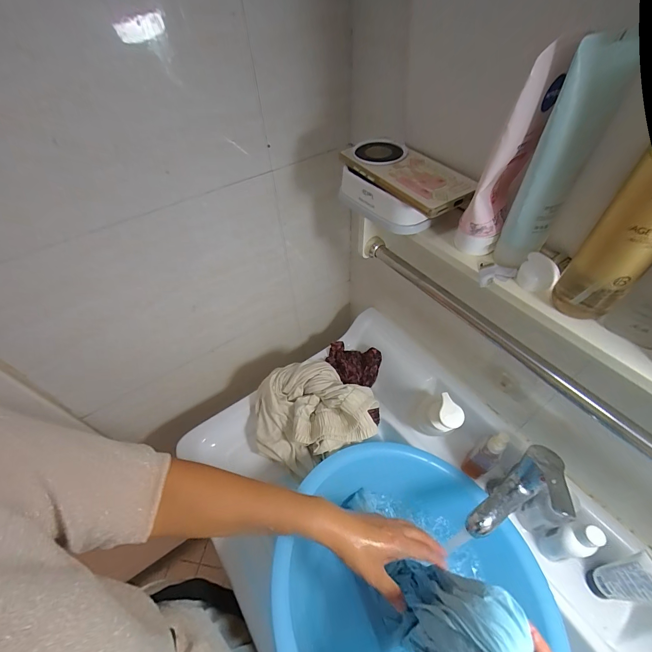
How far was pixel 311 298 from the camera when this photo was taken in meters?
0.720

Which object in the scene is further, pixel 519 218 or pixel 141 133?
pixel 141 133

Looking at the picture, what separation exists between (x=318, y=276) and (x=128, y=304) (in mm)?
354

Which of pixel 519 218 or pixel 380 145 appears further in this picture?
pixel 380 145

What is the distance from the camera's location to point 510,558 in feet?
1.499

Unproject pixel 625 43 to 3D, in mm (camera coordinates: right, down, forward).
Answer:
(184, -174, 198)

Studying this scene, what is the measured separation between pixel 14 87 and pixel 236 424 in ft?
1.775

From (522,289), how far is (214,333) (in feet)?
1.702

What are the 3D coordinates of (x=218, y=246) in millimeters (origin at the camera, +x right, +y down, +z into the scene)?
(-175, -129, 522)

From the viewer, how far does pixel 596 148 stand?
25.2 centimetres

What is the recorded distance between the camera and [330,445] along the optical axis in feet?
1.744

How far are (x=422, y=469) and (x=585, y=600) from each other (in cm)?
25.9

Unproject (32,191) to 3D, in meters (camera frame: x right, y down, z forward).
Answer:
(-0.321, -0.147, 0.352)

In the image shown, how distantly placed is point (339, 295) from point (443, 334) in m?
0.267

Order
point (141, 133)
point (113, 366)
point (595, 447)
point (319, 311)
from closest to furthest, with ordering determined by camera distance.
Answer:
point (141, 133) < point (595, 447) < point (113, 366) < point (319, 311)

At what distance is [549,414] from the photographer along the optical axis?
46.0 cm

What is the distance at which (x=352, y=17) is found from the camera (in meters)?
0.398

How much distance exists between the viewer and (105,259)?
43.2 cm

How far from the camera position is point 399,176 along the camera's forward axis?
1.171 feet

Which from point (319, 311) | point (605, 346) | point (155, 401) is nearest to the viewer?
point (605, 346)

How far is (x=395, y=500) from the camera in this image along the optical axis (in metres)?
0.576

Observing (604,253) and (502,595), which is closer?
(604,253)

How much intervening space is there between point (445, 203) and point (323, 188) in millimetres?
286
